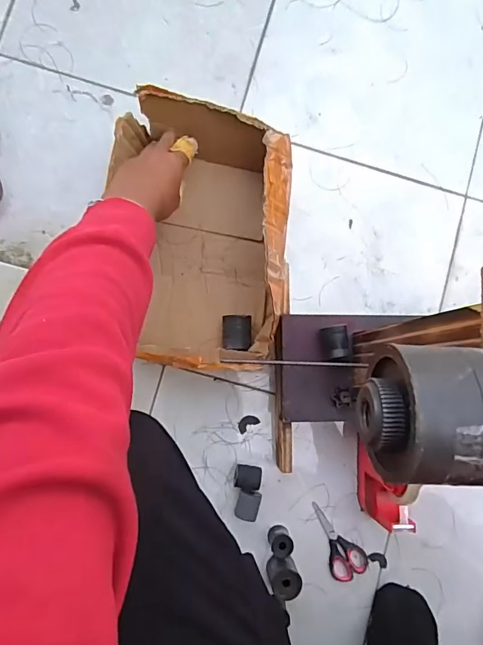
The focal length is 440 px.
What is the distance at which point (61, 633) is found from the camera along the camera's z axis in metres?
0.165

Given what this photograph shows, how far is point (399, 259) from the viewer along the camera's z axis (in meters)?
0.701

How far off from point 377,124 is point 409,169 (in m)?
0.090

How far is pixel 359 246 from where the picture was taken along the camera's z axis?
69.9cm

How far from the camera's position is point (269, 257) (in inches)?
21.96

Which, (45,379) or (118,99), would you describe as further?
(118,99)

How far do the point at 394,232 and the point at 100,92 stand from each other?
0.520m

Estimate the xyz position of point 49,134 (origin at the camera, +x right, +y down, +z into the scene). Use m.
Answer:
(-0.301, -0.295, 0.680)

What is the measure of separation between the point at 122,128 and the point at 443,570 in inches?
31.98

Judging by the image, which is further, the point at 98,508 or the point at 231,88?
the point at 231,88

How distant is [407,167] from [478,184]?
12.6 cm

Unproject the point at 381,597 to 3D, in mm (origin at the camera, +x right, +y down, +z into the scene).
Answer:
(212, 416, 663)

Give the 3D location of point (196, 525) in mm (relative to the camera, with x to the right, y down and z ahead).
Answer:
(-38, 171, 368)

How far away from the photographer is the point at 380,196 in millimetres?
703

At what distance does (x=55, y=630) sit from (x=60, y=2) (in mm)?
846

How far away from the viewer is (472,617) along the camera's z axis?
0.691 metres

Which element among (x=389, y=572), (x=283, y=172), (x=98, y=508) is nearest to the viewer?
(x=98, y=508)

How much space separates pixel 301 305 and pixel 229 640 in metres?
0.448

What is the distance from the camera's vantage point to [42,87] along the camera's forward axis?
0.677 meters

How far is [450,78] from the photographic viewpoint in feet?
2.360

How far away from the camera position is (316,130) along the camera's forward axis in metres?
0.703

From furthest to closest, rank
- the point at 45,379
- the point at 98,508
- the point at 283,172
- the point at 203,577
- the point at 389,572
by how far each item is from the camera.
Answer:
the point at 389,572 > the point at 283,172 > the point at 203,577 > the point at 45,379 > the point at 98,508

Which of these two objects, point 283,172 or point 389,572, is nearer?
point 283,172
